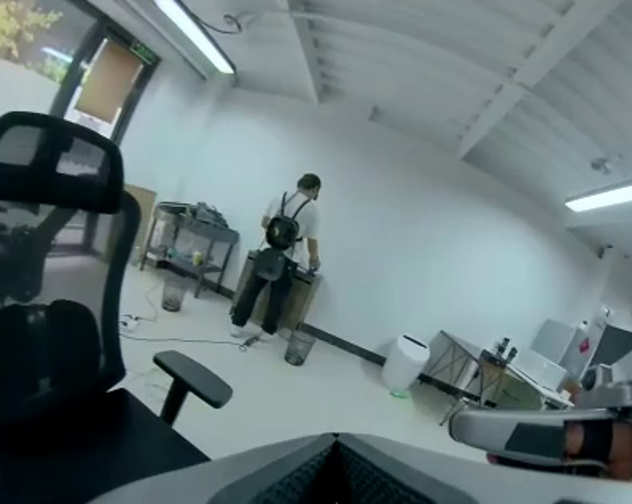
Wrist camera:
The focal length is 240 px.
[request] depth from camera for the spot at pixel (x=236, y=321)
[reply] The spot at pixel (x=236, y=321) has a depth from the camera of 2.1 meters.
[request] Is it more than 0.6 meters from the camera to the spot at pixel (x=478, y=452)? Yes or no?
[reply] yes
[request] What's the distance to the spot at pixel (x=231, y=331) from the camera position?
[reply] Seen from the camera, the spot at pixel (x=231, y=331) lies at a depth of 2.0 meters.
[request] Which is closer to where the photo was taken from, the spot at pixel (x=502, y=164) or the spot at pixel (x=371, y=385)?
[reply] When the spot at pixel (x=502, y=164) and the spot at pixel (x=371, y=385) are compared by distance to the camera, the closer is the spot at pixel (x=371, y=385).
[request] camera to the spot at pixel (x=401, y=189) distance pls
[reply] The z-distance from the camera to the spot at pixel (x=401, y=189) is 2.8 meters.
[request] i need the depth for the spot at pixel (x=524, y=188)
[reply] The z-distance from the camera to the spot at pixel (x=524, y=188) is 2.5 meters.
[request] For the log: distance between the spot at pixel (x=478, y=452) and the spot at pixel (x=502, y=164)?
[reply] A straight line from the spot at pixel (x=478, y=452) to the spot at pixel (x=502, y=164) would be 3.1 meters long.
